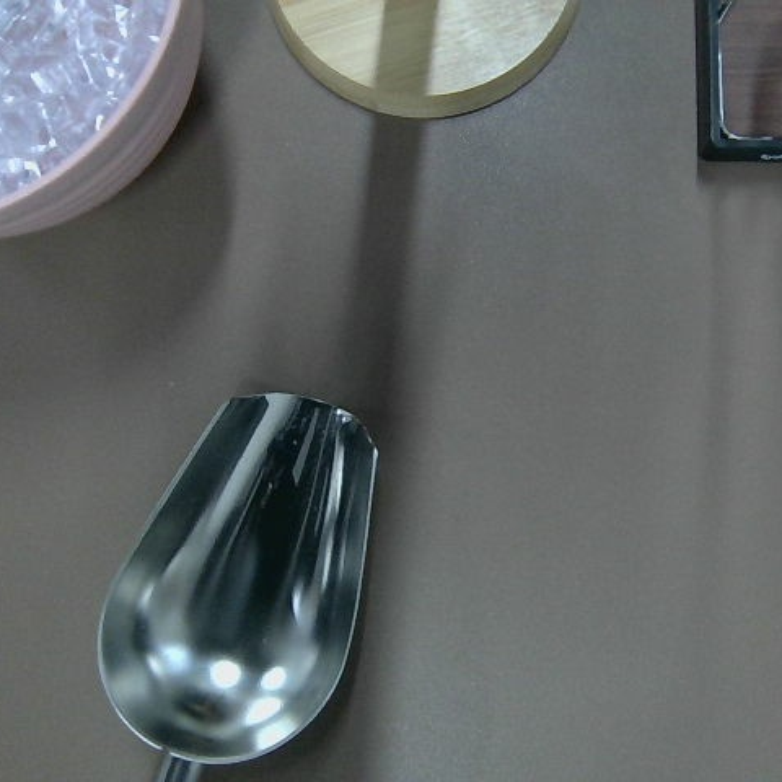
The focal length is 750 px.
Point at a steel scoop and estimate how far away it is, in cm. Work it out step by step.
Location: (227, 623)
Edge pixels: (128, 561), (354, 621)
Span in pixels = √((354 − 128)² + (621 − 561)²) = 234 px
True span ≈ 9.5 cm
Depth = focal length × true span / span in pixels = 750 × 9.5 / 234 = 30.4 cm
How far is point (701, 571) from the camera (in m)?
0.338
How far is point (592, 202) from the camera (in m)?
0.351
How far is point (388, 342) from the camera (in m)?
0.345
